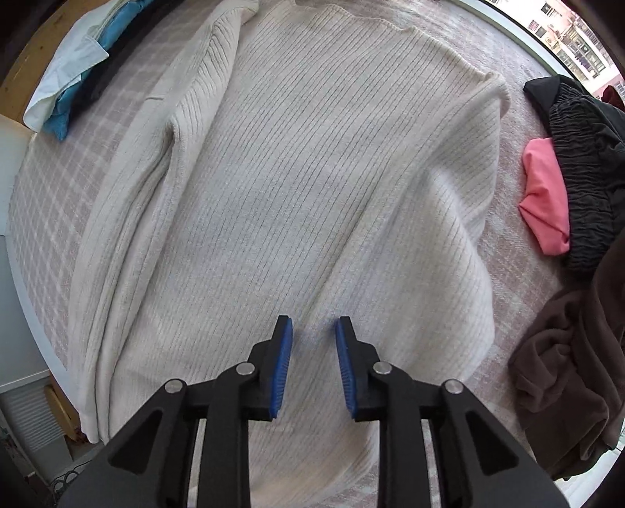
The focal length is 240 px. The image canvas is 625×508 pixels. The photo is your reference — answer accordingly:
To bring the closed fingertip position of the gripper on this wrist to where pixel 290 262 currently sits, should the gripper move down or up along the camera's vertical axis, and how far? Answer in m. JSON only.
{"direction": "up", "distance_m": 0.035}

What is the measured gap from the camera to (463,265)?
97mm

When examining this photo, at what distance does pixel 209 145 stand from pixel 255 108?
1.40 inches

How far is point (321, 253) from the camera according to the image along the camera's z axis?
4.70 inches

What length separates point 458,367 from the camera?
0.299ft

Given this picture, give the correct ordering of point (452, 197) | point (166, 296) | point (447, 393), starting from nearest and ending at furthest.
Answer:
point (447, 393) < point (452, 197) < point (166, 296)

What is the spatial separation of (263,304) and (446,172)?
123mm

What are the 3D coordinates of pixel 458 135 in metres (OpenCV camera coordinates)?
(0.084, -0.072, 0.107)

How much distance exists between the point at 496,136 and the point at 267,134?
139 millimetres

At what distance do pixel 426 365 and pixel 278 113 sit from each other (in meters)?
0.158

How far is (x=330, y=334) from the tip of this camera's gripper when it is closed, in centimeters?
1.5

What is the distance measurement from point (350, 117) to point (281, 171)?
0.051 metres

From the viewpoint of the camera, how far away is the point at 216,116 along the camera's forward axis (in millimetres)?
122

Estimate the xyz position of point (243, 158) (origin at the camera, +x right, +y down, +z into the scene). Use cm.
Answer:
(-3.9, -5.7, 12.1)

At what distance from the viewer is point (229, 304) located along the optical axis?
4.89 inches

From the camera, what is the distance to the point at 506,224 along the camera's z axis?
0.355 feet

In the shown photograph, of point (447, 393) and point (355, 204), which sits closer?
point (447, 393)

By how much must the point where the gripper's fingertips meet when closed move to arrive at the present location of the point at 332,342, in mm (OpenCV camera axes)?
(8, 5, -14)

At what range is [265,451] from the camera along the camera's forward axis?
0.397 feet

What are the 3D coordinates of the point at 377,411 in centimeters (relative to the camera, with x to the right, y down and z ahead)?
(2.0, 4.8, 6.3)

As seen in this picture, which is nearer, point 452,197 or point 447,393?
point 447,393

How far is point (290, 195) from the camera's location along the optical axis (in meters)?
0.119

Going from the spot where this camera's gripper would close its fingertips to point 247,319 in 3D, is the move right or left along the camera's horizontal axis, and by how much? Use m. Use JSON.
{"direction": "left", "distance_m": 0.037}

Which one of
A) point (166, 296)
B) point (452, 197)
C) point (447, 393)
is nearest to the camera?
point (447, 393)

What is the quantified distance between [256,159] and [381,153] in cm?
6.7

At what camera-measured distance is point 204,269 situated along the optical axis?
0.126 metres

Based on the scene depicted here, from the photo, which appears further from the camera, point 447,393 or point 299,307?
point 299,307
